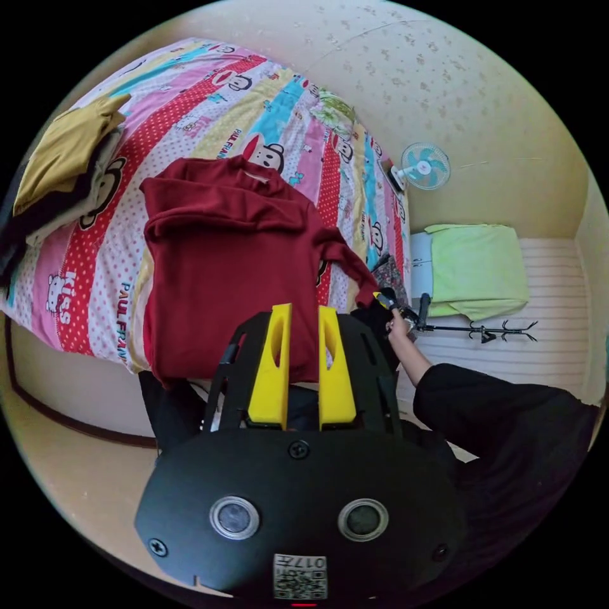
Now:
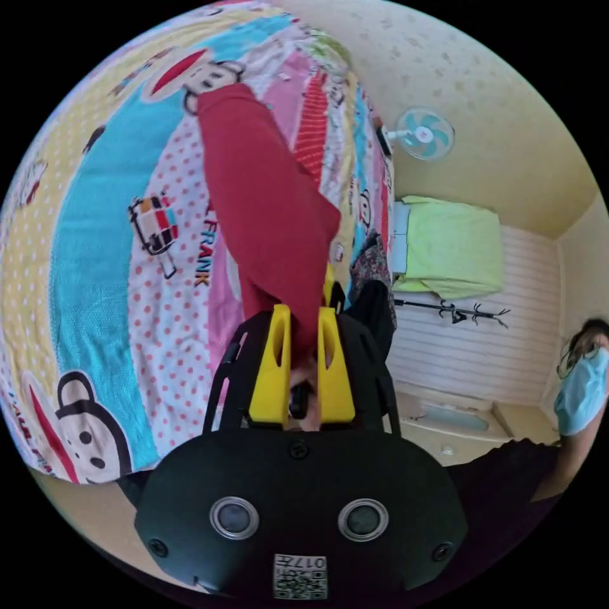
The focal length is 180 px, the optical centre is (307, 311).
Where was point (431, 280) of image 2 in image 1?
[457, 302]
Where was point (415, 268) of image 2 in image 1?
[441, 292]
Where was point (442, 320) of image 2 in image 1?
[473, 342]
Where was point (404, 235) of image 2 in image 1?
[429, 262]
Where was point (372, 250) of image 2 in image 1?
[385, 267]
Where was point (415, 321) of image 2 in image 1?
[448, 347]
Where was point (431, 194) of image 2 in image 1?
[449, 221]
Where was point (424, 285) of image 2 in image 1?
[452, 308]
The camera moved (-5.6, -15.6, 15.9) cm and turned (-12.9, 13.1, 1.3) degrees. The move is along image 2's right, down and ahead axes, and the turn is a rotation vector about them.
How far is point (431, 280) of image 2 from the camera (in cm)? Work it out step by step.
In image 1: (457, 302)
Lens distortion: too large to triangulate
Depth by eye ~ 137.8 cm
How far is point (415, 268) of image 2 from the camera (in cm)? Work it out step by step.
In image 1: (441, 292)
Lens distortion: too large to triangulate
Depth by eye ~ 137.6 cm
